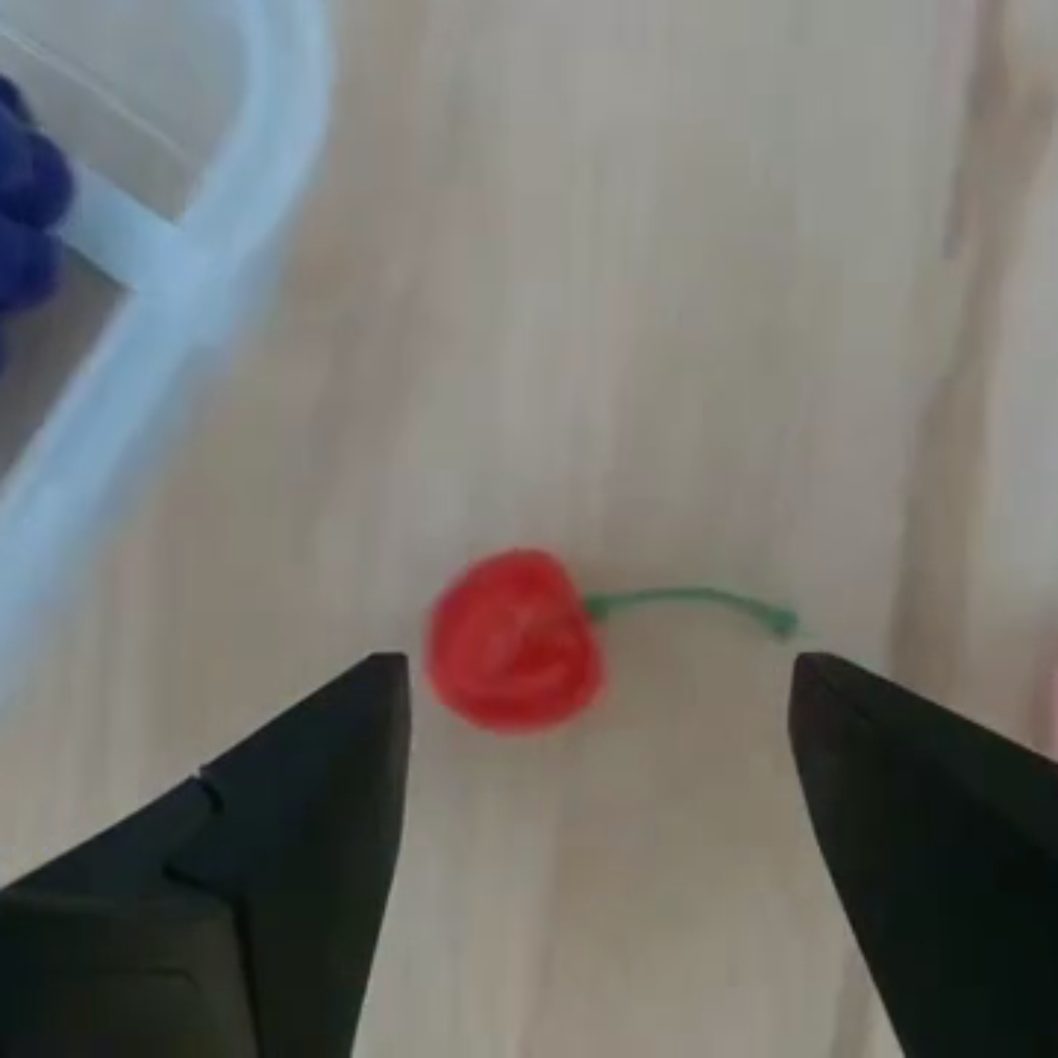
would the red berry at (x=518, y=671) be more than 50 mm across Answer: no
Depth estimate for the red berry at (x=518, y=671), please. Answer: It's roughly 13.0 cm from the lens.
